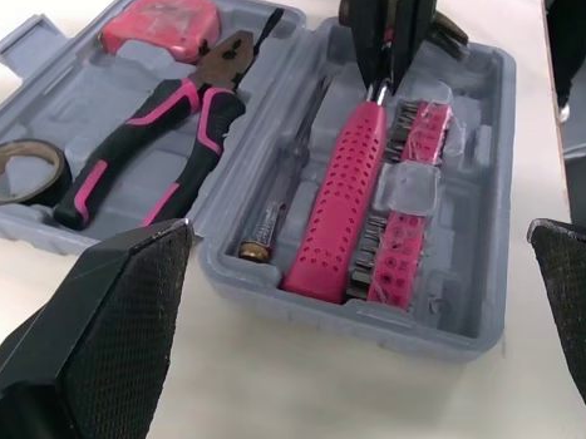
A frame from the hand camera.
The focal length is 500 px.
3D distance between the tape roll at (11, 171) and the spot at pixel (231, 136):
10.2 centimeters.
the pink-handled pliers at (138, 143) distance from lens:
24.5 centimeters.
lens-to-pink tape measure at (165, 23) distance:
29.5 centimeters.
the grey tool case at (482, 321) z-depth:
18.5 centimeters.
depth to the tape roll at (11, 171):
23.6 centimeters.
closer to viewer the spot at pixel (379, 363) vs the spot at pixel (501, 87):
The spot at pixel (379, 363).
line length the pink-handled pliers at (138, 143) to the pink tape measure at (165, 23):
9.4 centimeters.
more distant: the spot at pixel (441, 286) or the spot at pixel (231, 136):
The spot at pixel (231, 136).
